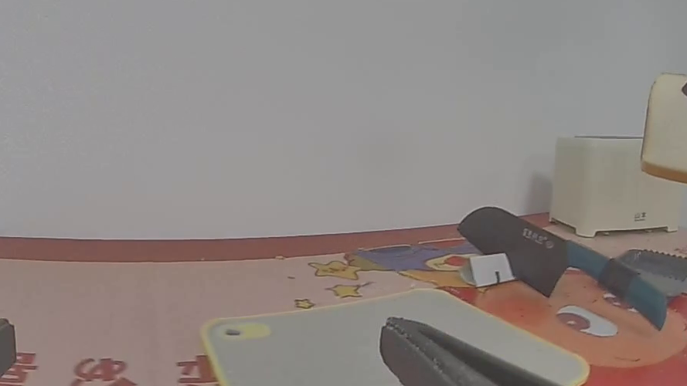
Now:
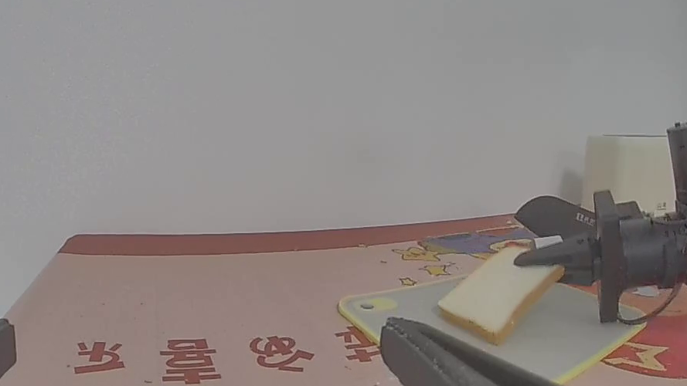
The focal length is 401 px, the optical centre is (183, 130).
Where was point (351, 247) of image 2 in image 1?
[264, 259]
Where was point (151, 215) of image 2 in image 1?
[63, 218]
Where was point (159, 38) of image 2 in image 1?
[71, 36]
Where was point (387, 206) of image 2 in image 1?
[321, 214]
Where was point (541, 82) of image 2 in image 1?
[505, 78]
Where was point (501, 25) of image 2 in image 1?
[458, 15]
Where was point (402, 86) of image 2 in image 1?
[338, 83]
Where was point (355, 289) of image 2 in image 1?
[237, 310]
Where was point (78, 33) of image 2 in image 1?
out of view
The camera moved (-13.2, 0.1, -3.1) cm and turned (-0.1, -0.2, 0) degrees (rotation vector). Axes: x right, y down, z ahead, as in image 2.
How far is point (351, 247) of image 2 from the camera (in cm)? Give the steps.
In image 1: (264, 259)
Lens distortion: too large to triangulate
Depth ≈ 53.7 cm
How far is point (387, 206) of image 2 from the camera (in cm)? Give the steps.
In image 1: (321, 214)
Lens distortion: too large to triangulate
Depth ≈ 64.9 cm
